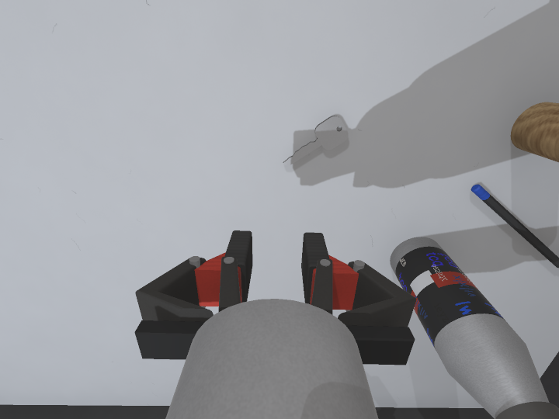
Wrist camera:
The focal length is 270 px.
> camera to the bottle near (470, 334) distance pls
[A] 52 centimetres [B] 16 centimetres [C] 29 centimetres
B
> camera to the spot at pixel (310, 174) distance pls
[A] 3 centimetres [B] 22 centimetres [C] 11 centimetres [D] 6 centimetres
B
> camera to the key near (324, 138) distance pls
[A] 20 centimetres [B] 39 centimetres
A
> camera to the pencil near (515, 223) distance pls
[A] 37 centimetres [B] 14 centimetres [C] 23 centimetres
C
